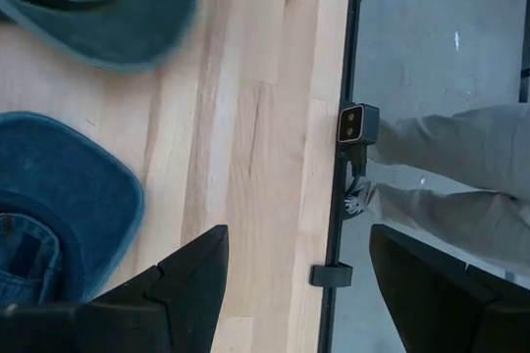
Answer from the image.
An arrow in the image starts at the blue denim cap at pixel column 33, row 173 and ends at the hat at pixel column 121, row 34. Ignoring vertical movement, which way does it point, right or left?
Right
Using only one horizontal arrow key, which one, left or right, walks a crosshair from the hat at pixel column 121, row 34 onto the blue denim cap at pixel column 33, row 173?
Left
